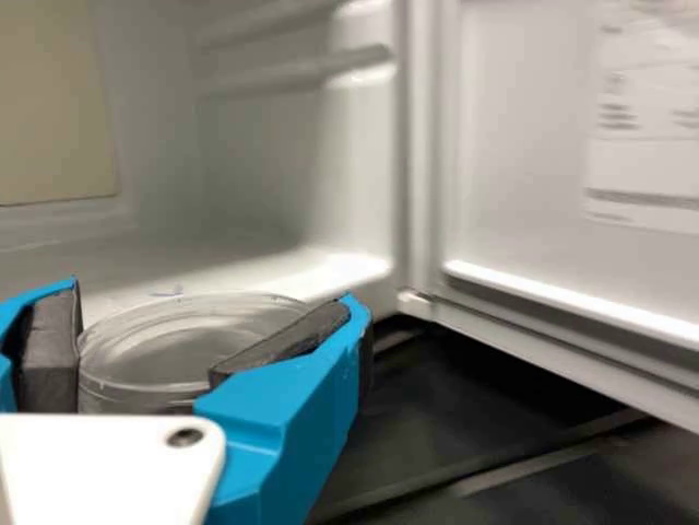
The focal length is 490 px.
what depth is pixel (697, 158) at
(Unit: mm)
Approximately 185 mm.

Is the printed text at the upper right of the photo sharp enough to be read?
No, it is too blurred

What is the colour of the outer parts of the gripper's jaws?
Bright blue

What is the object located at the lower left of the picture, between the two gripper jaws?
A clear, round dish

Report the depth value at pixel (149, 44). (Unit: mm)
Approximately 452 mm.

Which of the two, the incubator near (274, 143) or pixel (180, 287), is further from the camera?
The incubator near (274, 143).

